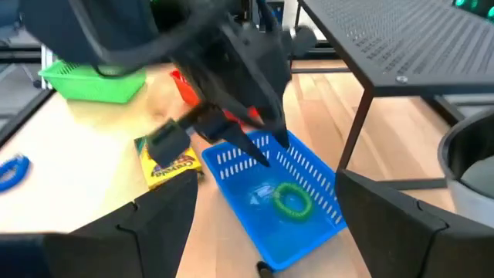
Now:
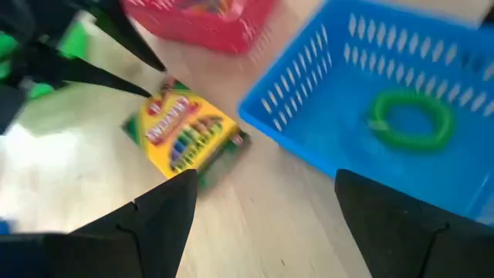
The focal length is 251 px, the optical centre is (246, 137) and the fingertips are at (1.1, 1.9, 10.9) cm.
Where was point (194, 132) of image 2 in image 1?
[176, 159]
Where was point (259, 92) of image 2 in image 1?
[218, 149]
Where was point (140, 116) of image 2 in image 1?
[147, 139]
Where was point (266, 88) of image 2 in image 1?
[222, 150]
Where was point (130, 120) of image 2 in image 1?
[141, 138]
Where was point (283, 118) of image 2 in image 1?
[227, 173]
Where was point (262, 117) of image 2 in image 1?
[214, 165]
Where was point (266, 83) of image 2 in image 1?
[223, 147]
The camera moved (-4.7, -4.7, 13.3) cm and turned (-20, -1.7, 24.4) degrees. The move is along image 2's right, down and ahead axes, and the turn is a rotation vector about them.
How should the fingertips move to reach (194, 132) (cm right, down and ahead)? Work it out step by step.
In image 1: (176, 159)
Lens distortion: small
Corrected for the turn = (176, 159) rotated by (20, 1.7, -24.4) degrees = (180, 99)
Disparity in y = 99 - 132 = -33 px
Pixels from centre = 99 - 137 = -38 px
Depth = (focal length × move down - pixels from centre × move ahead) / disparity = (251 × (-4.7) - (-38) × 13.3) / (-33) = (-1179.7 - (-505.4)) / (-33) = -674.3 / (-33) = 20.4 cm
Right of the camera = (x - centre x) × depth / focal length = (194 - 246) × 20.4 / 251 = -4.2 cm
Down from the camera = (y - centre y) × depth / focal length = (132 - 137) × 20.4 / 251 = -0.4 cm
From the fingertips = (right, down, depth) - fingertips = (-4.2, -0.4, 20.4) - (1.1, 1.9, 10.9) = (-5.3, -2.3, 9.5) cm
Between the fingers? no
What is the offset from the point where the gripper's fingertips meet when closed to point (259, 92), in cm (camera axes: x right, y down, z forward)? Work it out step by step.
In image 1: (218, 149)
Lens distortion: small
Corrected for the turn = (218, 149) rotated by (20, 1.7, -24.4) degrees = (213, 71)
Disparity in x = 213 - 259 = -46 px
Pixels from centre = 213 - 246 = -33 px
Depth = (focal length × move right - pixels from centre × move ahead) / disparity = (251 × (-4.7) - (-33) × 13.3) / (-46) = (-1179.7 - (-438.9)) / (-46) = -740.8 / (-46) = 16.1 cm
Right of the camera = (x - centre x) × depth / focal length = (259 - 246) × 16.1 / 251 = 0.8 cm
Down from the camera = (y - centre y) × depth / focal length = (92 - 137) × 16.1 / 251 = -2.9 cm
From the fingertips = (right, down, depth) - fingertips = (0.8, -2.9, 16.1) - (1.1, 1.9, 10.9) = (-0.3, -4.8, 5.2) cm
Between the fingers? no
